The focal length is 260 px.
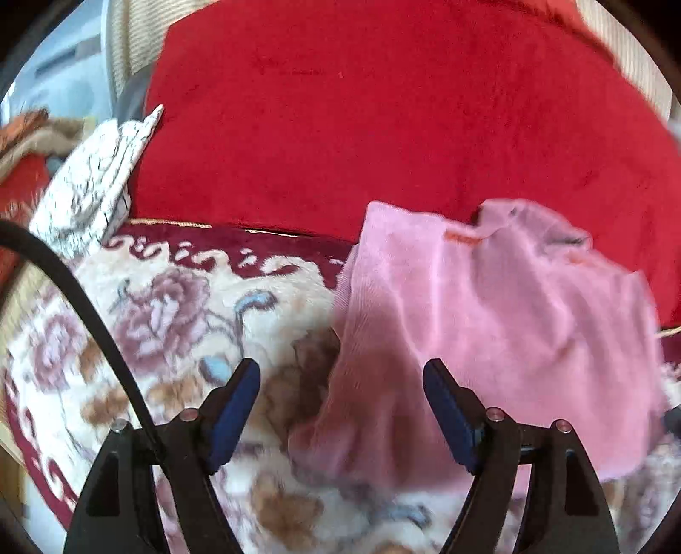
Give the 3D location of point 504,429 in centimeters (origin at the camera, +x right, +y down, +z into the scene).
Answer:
(5.1, 4.2, 6.1)

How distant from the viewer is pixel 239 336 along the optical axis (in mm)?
197

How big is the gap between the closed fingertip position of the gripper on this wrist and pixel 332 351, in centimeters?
6.3

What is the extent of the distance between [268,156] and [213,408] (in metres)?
0.326

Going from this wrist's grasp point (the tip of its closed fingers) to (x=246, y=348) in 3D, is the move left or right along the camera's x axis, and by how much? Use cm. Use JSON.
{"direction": "left", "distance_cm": 7.1}

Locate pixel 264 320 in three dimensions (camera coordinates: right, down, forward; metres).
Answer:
(-0.061, 0.022, 0.207)

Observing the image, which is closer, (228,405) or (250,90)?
(228,405)

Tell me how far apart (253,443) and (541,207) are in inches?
15.77

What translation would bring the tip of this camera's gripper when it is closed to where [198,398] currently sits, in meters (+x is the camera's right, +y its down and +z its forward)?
(-0.102, 0.042, 0.030)

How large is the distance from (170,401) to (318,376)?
12.0 centimetres

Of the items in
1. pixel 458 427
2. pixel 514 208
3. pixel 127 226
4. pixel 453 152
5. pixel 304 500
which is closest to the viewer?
pixel 458 427

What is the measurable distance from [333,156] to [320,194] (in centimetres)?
5.3

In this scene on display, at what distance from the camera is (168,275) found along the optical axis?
10.06 inches

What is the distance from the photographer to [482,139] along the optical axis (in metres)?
0.255

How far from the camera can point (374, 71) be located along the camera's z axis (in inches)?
10.09

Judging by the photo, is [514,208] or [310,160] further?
[310,160]

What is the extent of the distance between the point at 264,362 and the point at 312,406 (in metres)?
0.048

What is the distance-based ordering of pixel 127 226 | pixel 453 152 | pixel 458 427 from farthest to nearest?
1. pixel 127 226
2. pixel 453 152
3. pixel 458 427

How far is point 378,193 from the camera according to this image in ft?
0.965

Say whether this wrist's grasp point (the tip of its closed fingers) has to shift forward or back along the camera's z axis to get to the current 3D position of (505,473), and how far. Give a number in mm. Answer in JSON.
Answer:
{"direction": "back", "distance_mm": 86}

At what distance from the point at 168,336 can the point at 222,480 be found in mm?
141

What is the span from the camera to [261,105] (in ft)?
0.964

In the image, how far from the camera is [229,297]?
0.230 metres

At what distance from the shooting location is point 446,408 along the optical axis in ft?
0.267

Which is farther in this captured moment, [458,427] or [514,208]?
[514,208]

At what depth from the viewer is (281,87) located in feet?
0.928

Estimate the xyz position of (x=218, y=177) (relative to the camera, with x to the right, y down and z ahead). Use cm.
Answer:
(-17.6, -16.9, 32.3)
